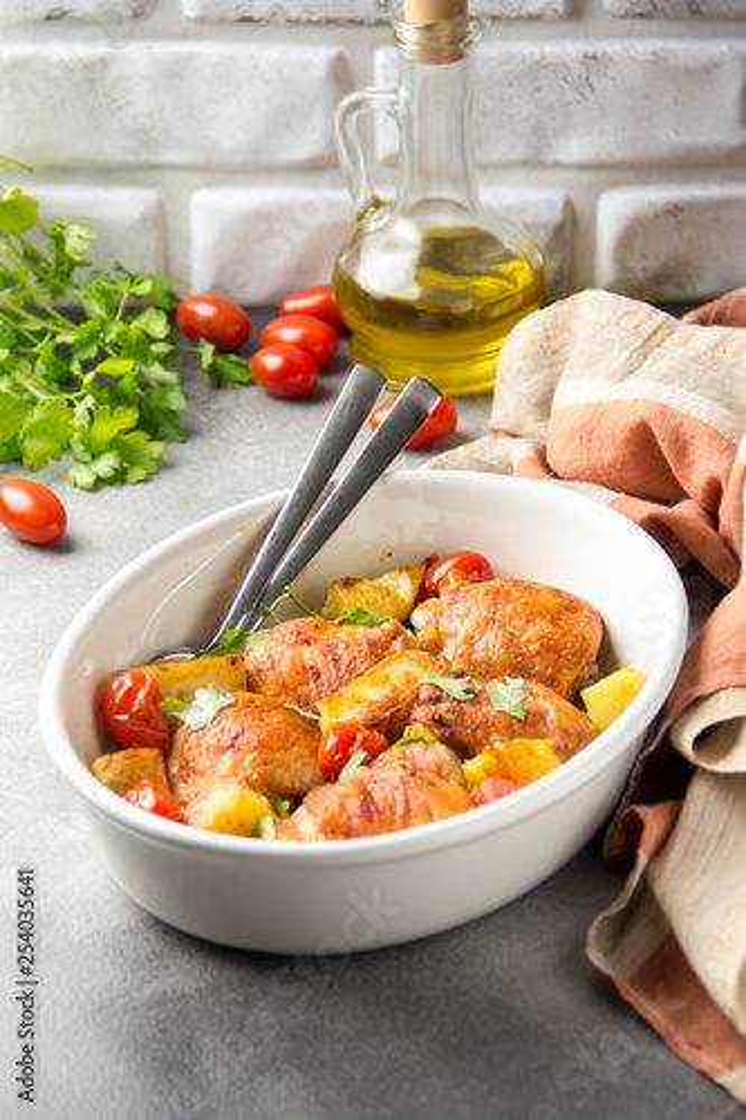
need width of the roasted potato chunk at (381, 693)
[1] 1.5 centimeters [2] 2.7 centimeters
2
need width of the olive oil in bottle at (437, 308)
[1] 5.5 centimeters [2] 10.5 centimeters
2
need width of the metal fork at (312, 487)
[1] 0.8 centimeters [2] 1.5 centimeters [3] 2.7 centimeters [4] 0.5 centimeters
3
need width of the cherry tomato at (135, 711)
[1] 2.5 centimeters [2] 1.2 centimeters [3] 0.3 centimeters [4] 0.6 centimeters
1
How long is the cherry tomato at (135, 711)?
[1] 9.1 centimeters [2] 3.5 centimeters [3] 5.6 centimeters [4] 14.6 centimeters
2
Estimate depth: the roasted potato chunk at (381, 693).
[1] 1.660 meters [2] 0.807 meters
2
